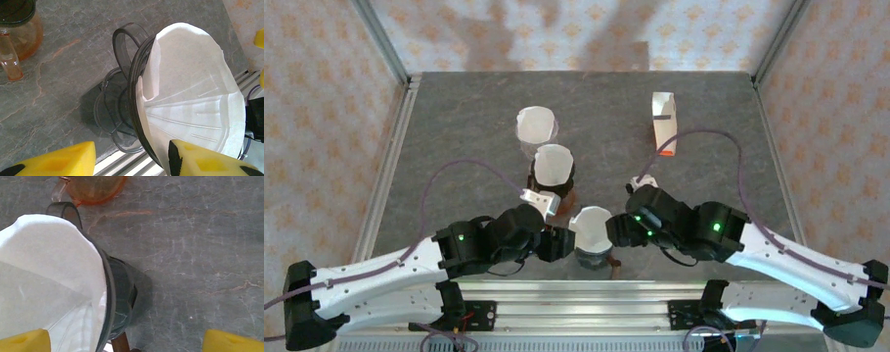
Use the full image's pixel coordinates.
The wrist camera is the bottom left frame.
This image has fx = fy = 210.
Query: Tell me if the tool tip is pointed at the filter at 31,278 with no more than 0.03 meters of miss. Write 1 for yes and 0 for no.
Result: 0
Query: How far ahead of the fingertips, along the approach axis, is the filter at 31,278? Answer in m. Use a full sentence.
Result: The approach depth from the fingertips to the filter at 31,278 is about 0.057 meters.
